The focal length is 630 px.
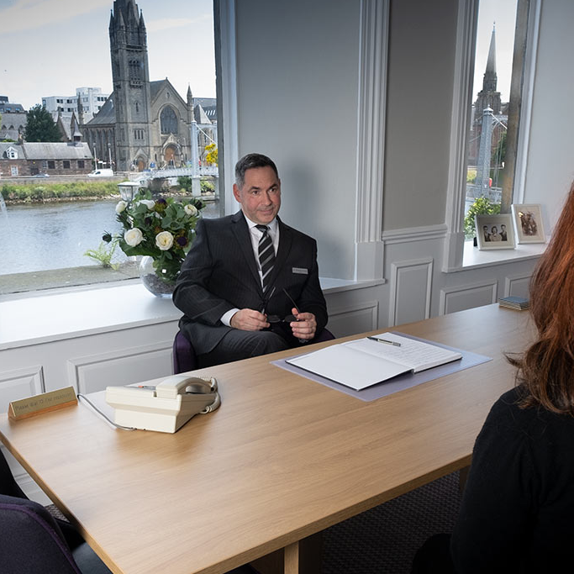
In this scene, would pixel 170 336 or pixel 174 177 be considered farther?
pixel 174 177

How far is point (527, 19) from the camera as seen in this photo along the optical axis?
4.72 m

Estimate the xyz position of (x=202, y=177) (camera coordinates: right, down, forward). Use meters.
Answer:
(-0.48, -0.62, 3.61)

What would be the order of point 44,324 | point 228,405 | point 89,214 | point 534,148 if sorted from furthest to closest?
point 534,148 → point 89,214 → point 44,324 → point 228,405

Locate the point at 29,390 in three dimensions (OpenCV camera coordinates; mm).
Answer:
(-1048, 422, 2535)

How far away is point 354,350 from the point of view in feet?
6.89

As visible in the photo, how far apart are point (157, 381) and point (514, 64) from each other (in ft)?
13.6

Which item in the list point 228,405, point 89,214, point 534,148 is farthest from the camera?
point 534,148

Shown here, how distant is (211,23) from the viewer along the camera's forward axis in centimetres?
347

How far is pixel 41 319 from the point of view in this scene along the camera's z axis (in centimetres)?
276

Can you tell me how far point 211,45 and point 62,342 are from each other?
187cm

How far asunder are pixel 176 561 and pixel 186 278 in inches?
72.5

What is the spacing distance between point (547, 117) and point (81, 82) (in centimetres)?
338

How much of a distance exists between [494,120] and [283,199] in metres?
2.03

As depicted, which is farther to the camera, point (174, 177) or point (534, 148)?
point (534, 148)

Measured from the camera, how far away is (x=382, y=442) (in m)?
1.47

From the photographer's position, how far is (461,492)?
105 inches

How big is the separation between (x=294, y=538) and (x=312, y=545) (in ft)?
0.91

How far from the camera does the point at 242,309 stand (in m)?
2.68

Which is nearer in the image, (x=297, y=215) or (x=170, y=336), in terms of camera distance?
(x=170, y=336)

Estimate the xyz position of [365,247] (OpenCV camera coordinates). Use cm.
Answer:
(43, -21, 346)

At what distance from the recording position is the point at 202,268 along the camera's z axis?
2.80 metres

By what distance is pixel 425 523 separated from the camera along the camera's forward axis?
247cm
